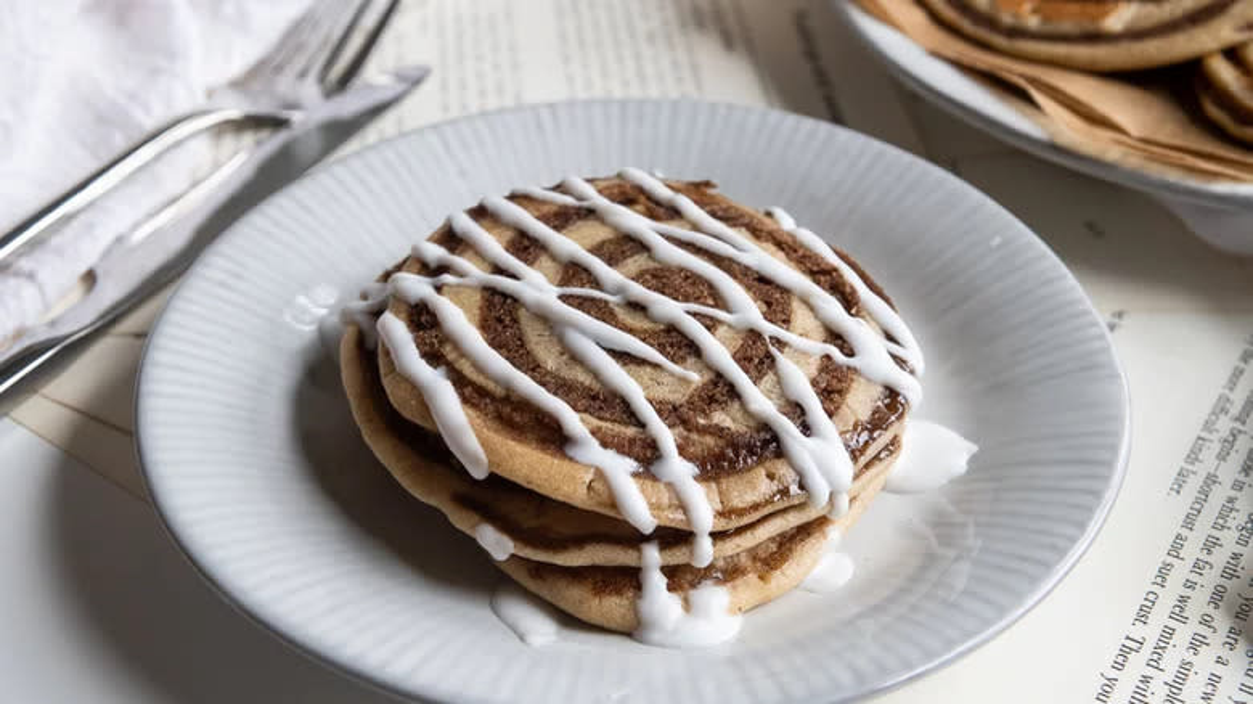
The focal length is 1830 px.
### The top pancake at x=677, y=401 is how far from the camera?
37.0cm or so.

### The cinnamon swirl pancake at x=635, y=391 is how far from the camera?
36.6cm or so.

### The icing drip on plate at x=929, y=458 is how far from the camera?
40.3cm or so.

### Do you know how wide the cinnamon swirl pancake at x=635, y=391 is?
Maybe 11.5cm.

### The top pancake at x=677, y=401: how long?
About 10.8cm.

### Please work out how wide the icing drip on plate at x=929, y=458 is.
2.1cm wide.

